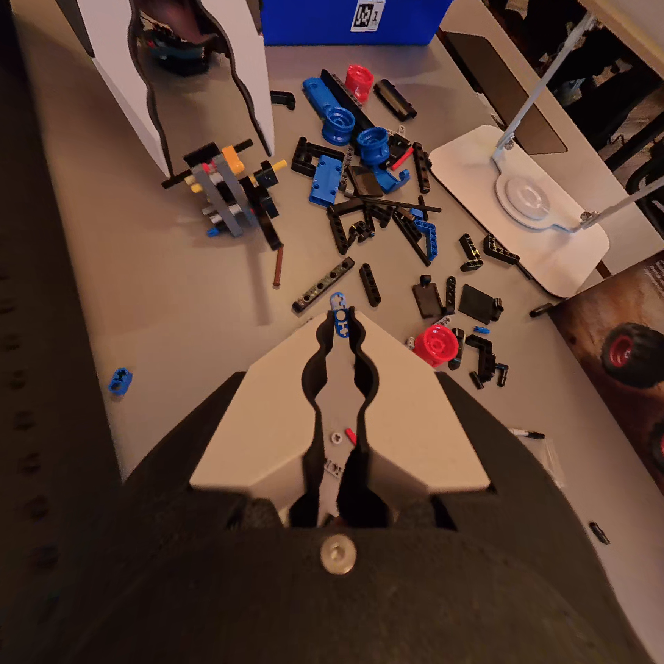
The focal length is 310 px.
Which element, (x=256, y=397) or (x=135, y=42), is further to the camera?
(x=135, y=42)

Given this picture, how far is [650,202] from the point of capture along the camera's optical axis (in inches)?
41.04

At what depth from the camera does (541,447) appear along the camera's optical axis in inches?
9.73

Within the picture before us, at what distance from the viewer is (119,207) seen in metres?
0.239

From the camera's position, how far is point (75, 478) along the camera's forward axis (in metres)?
0.154

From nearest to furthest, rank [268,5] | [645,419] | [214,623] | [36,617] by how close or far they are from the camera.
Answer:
[214,623] < [36,617] < [645,419] < [268,5]

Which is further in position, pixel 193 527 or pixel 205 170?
pixel 205 170

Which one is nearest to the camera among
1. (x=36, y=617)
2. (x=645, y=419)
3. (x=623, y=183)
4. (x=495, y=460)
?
(x=495, y=460)

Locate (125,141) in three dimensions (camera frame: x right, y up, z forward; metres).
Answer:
(-0.170, 0.155, 0.263)

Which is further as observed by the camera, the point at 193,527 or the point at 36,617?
the point at 36,617

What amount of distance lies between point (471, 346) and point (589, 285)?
0.658 feet

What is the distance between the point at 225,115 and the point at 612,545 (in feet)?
1.645

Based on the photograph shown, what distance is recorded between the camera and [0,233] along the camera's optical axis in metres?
0.191

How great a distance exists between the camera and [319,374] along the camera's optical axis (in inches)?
4.06

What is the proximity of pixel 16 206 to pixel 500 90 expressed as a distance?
0.598m

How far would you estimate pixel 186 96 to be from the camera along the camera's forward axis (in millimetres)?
300

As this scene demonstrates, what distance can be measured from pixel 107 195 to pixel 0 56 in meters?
0.127

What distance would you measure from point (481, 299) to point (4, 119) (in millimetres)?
392

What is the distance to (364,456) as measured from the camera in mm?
71

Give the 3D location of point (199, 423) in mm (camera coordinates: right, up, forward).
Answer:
(-33, -23, 77)

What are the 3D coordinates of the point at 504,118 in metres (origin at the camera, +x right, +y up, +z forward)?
(0.247, 0.302, 0.439)

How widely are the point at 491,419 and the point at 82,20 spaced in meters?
0.271

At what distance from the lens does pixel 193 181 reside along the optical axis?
0.731 feet
